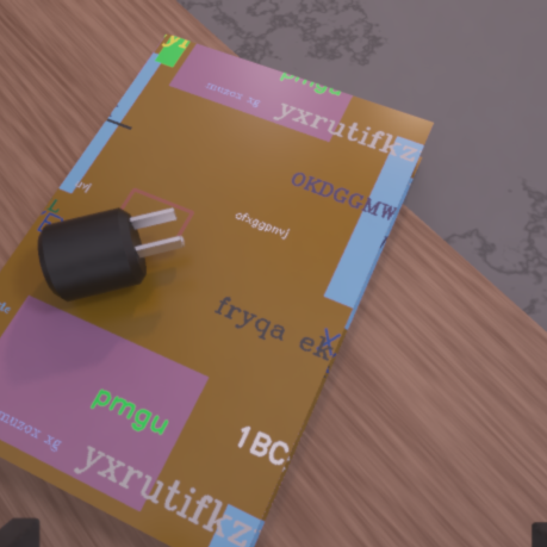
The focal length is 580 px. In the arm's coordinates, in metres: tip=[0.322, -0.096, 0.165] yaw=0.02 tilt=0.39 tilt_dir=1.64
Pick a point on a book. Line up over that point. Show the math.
Book: pixel (207, 319)
Going straight down, the gripper lands at: (289, 537)
Gap right in the picture: about -0.031 m
Gap up in the picture: about 0.079 m
Picture right, in the arm's axes = (cos(yaw), sin(yaw)) = (cos(0.02), sin(0.02)) = (1.000, 0.020)
Picture up, in the arm's axes = (-sin(yaw), cos(yaw)) = (-0.020, 1.000)
Move = gap right * picture right + gap up * picture up = -0.031 * (1.000, 0.020) + 0.079 * (-0.020, 1.000) = (-0.033, 0.078) m
Target = tip + move = (0.322, -0.096) + (-0.033, 0.078) = (0.289, -0.018) m
Length of the move = sqrt((-0.033)^2 + 0.078^2) = 0.085 m
Lined up before moving (within 0.02 m)? 0.085 >= 0.02, so no
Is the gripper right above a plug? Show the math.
Plug: pixel (99, 252)
Going straight down, the gripper lands at: (289, 537)
Gap right in the picture: about -0.068 m
Gap up in the picture: about 0.094 m
Picture right, in the arm's axes = (cos(yaw), sin(yaw)) = (cos(0.02), sin(0.02)) = (1.000, 0.020)
Picture up, in the arm's axes = (-sin(yaw), cos(yaw)) = (-0.020, 1.000)
Move = gap right * picture right + gap up * picture up = -0.068 * (1.000, 0.020) + 0.094 * (-0.020, 1.000) = (-0.070, 0.093) m
Target = tip + move = (0.322, -0.096) + (-0.070, 0.093) = (0.252, -0.003) m
Length of the move = sqrt((-0.070)^2 + 0.093^2) = 0.116 m
Lined up (within 0.02 m)? 0.116 >= 0.02, so no
